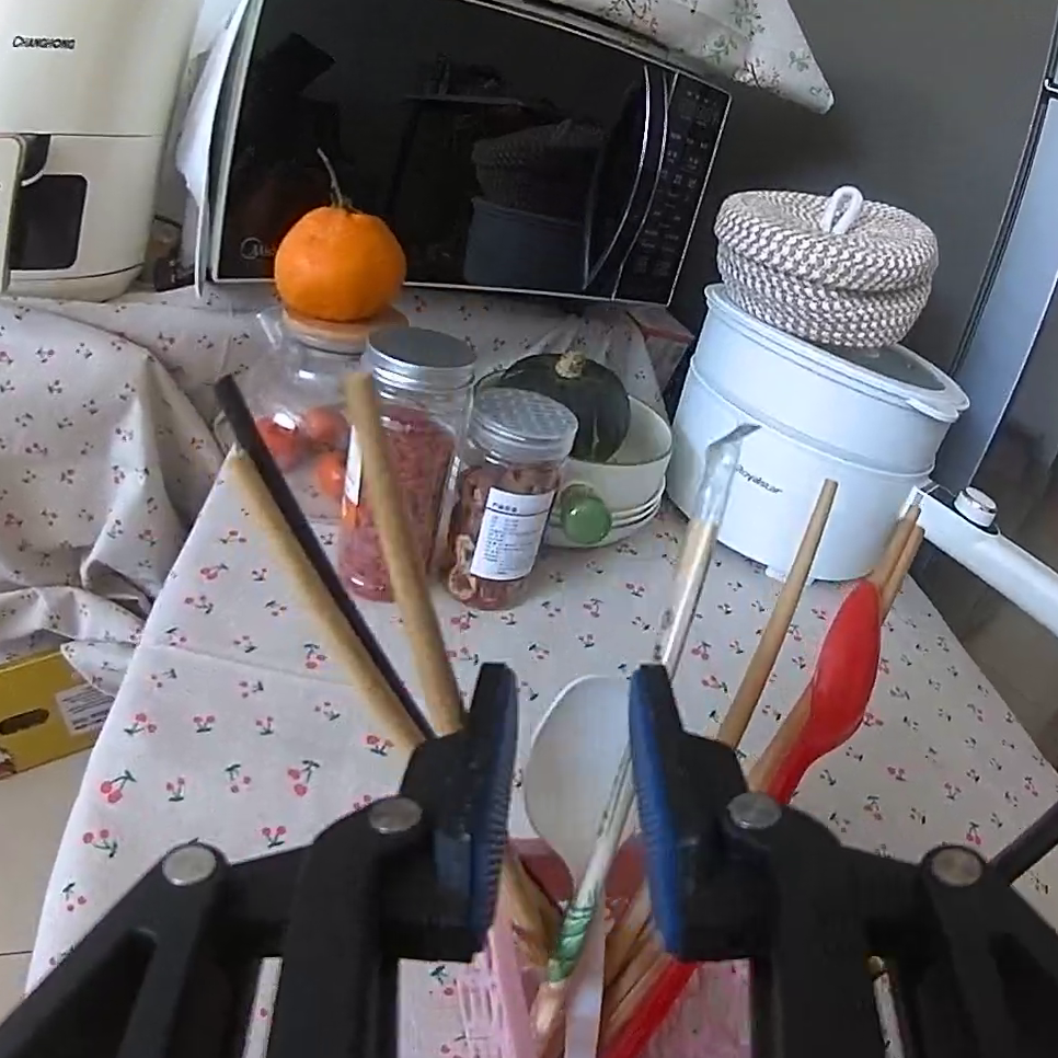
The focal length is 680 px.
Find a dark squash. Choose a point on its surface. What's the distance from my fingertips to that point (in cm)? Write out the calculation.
Where the fingertips would meet: pixel (569, 692), depth: about 13.1 cm
Dark squash: pixel (573, 380), depth: about 46.2 cm
Forward = object depth - fingertip depth = 46.2 - 13.1 = 33.1 cm
Right of the fingertips: about 0.2 cm
Down from the fingertips: about -13.0 cm
Straight-line distance = sqrt(forward^2 + right^2 + down^2) = sqrt(33.1^2 + 0.2^2 + (-13.0)^2) = 35.6 cm
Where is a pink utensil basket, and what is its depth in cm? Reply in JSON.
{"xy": [706, 1037], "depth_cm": 20.3}
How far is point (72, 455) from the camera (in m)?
0.415
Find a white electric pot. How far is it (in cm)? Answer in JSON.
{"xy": [864, 420], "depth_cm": 42.8}
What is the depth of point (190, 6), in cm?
36.1
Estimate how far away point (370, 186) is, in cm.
45.2
